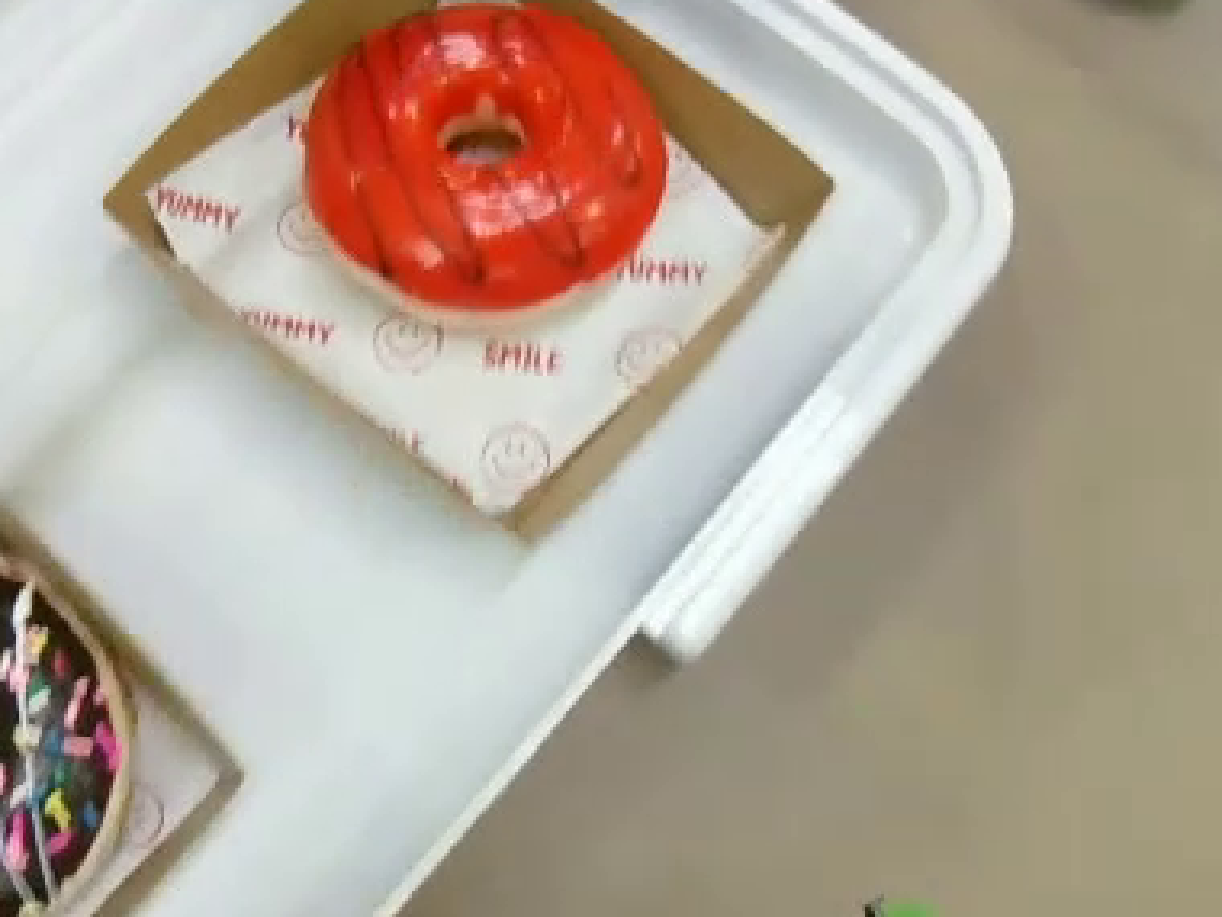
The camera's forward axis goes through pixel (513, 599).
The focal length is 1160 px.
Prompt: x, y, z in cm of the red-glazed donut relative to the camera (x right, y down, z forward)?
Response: [-1.2, -8.7, 26.9]

